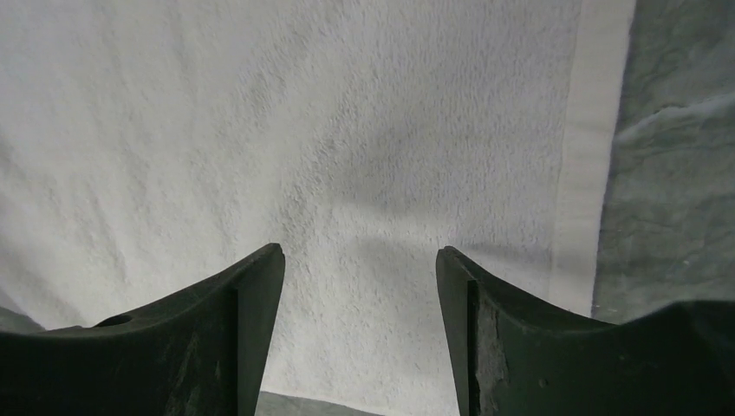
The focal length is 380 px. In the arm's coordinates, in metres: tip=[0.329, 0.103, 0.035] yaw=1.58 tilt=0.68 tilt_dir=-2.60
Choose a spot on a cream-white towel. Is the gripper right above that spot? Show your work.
Cream-white towel: at (366, 132)
Where the gripper would land: (384, 230)
Offset right in the picture ≈ -0.009 m
Offset up in the picture ≈ 0.045 m
Picture right, in the arm's axes = (cos(yaw), sin(yaw)) = (cos(1.58), sin(1.58)) = (-0.009, 1.000)
Picture up, in the arm's axes = (-sin(yaw), cos(yaw)) = (-1.000, -0.009)
Move = offset right × picture right + offset up × picture up = -0.009 × (-0.009, 1.000) + 0.045 × (-1.000, -0.009) = (-0.045, -0.009) m
Target = tip + move = (0.329, 0.103) + (-0.045, -0.009) = (0.284, 0.094) m
Length of the move = √((-0.045)² + (-0.009)²) = 0.046 m
Lined up (within 0.02 m)? 0.046 ≥ 0.02, so no
